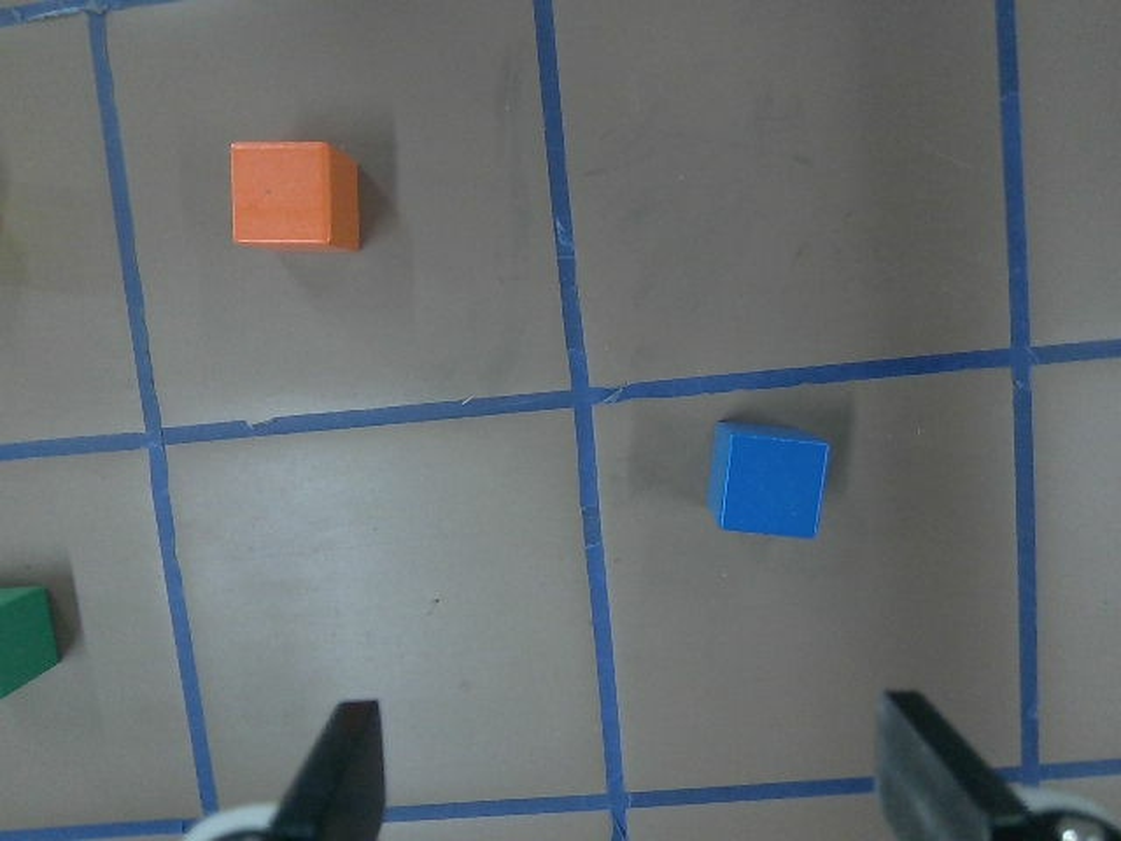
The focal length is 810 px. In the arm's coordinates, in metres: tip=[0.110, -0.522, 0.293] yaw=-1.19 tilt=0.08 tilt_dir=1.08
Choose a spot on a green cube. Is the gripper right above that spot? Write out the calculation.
Green cube: at (28, 649)
Spot straight below the gripper: (614, 496)
Error right in the picture ~ -0.333 m
Error up in the picture ~ -0.080 m
Picture right, in the arm's axes = (cos(yaw), sin(yaw)) = (cos(-1.19), sin(-1.19)) = (0.372, -0.928)
Picture up, in the arm's axes = (-sin(yaw), cos(yaw)) = (0.928, 0.372)
Move = error right * picture right + error up * picture up = -0.333 * (0.372, -0.928) + (-0.080) * (0.928, 0.372) = (-0.198, 0.279) m
Goal = tip + move = (0.110, -0.522) + (-0.198, 0.279) = (-0.088, -0.243) m
Length of the move = sqrt((-0.198)**2 + 0.279**2) = 0.342 m
Lined up (within 0.02 m)? 0.342 >= 0.02, so no
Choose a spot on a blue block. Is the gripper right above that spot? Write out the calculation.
Blue block: at (768, 468)
Spot straight below the gripper: (614, 496)
Error right in the picture ~ 0.075 m
Error up in the picture ~ 0.021 m
Picture right, in the arm's axes = (cos(yaw), sin(yaw)) = (cos(-1.19), sin(-1.19)) = (0.372, -0.928)
Picture up, in the arm's axes = (-sin(yaw), cos(yaw)) = (0.928, 0.372)
Move = error right * picture right + error up * picture up = 0.075 * (0.372, -0.928) + 0.021 * (0.928, 0.372) = (0.047, -0.062) m
Goal = tip + move = (0.110, -0.522) + (0.047, -0.062) = (0.157, -0.584) m
Length of the move = sqrt(0.047**2 + (-0.062)**2) = 0.078 m
Lined up (within 0.02 m)? 0.078 >= 0.02, so no
